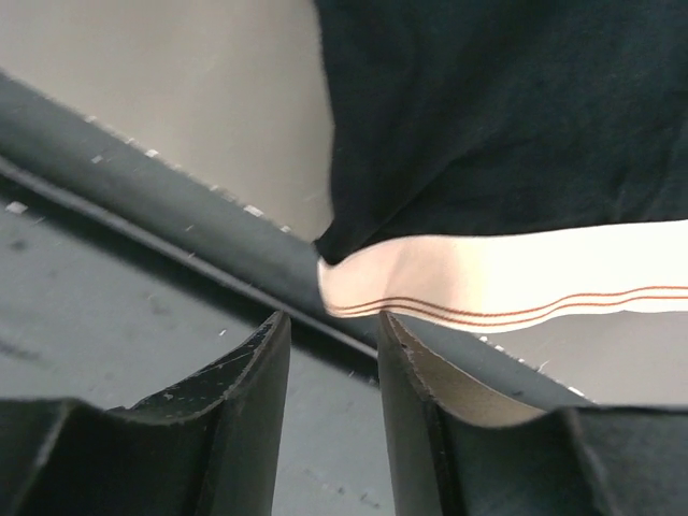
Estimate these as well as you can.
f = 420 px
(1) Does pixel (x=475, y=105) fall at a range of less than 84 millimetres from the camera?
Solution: No.
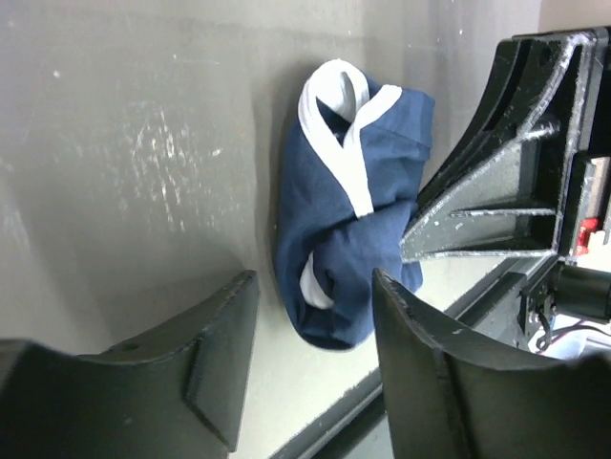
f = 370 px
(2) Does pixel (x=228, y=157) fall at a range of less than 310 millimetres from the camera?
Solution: Yes.
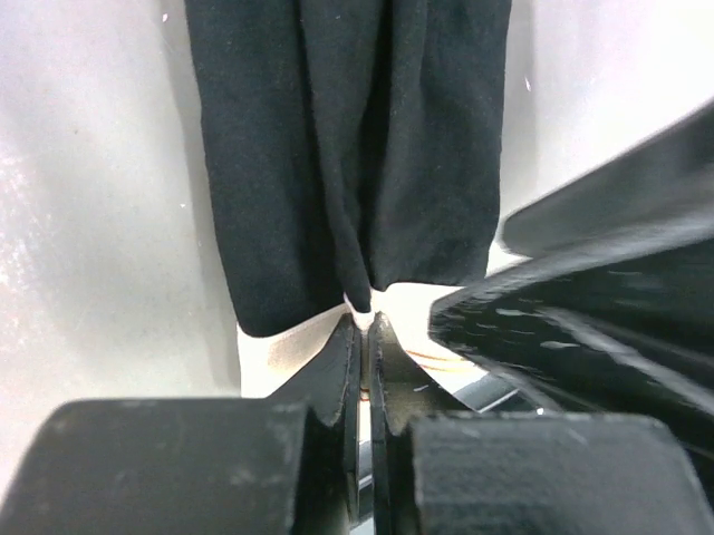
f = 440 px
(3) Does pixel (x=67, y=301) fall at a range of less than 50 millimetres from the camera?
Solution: No.
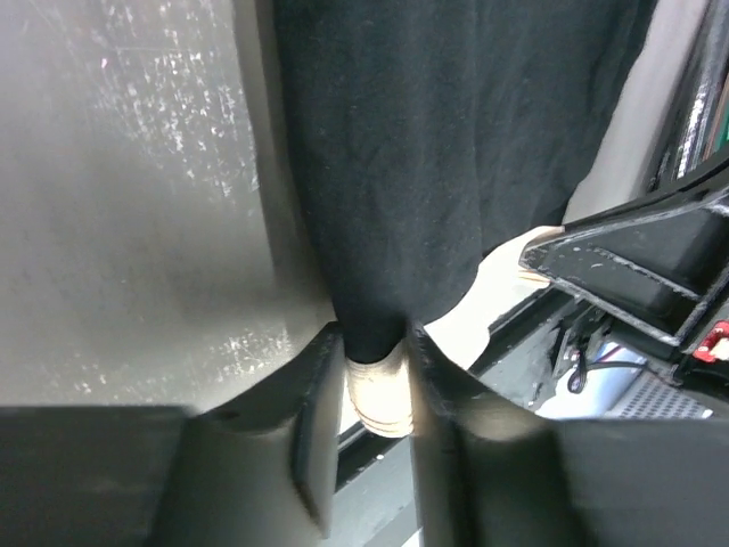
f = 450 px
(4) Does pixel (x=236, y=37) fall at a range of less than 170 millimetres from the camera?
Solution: Yes.
